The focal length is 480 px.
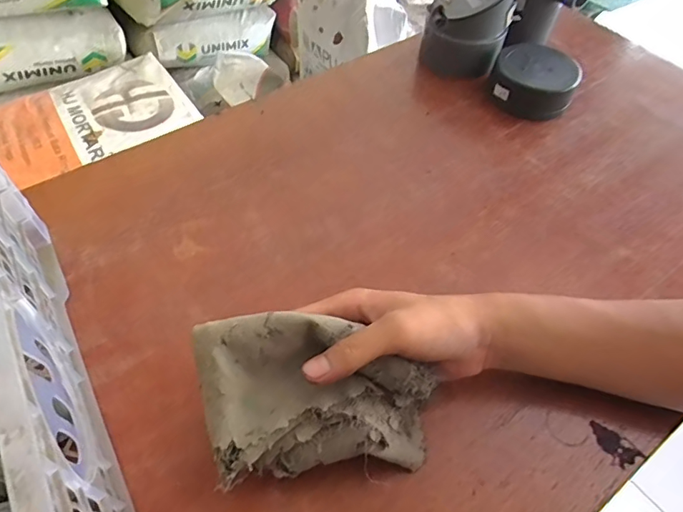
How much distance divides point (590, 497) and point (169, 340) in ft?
1.023

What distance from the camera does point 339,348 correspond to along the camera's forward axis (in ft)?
0.952

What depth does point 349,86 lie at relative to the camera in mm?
542

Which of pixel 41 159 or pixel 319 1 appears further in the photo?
pixel 319 1

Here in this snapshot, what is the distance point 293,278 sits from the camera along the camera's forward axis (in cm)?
40.4

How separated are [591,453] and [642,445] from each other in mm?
37

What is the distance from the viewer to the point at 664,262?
0.429m

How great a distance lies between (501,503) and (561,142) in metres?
0.360

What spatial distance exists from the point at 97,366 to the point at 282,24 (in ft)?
3.674

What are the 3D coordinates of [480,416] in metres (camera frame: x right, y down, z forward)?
(0.099, 0.114, 0.349)

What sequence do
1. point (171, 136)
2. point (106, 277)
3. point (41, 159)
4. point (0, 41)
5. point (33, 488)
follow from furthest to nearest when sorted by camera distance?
point (0, 41) > point (41, 159) > point (171, 136) > point (106, 277) > point (33, 488)

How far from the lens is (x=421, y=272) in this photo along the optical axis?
1.340 feet

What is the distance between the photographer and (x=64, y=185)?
45.8cm

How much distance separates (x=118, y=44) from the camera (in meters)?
0.965

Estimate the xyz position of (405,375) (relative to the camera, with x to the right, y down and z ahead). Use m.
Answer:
(0.039, 0.073, 0.300)

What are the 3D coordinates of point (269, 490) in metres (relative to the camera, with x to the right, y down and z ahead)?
(-0.046, 0.150, 0.312)

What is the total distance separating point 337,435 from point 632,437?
21.0cm

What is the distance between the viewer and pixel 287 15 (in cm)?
120.9

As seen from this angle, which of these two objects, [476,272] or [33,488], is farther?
[476,272]

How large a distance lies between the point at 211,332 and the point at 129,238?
0.177m

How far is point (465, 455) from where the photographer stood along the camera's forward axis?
33.1 cm

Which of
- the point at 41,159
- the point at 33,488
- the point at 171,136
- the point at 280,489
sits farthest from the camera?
the point at 41,159

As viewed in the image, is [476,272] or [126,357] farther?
[476,272]
